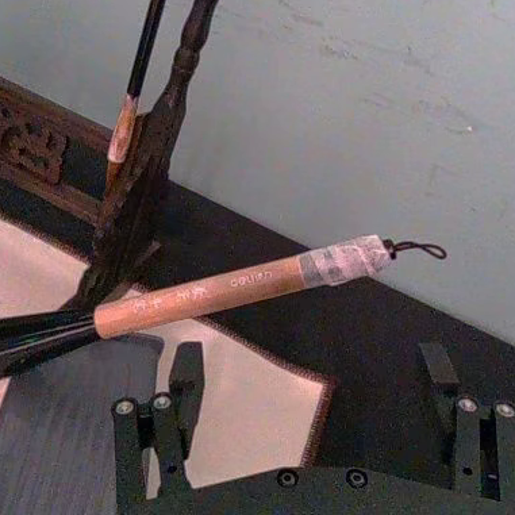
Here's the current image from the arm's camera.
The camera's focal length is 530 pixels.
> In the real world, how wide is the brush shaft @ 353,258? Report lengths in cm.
1.3 cm.
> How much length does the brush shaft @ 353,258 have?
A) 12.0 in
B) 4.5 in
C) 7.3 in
B
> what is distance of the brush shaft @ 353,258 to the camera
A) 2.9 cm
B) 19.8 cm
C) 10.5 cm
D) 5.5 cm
B
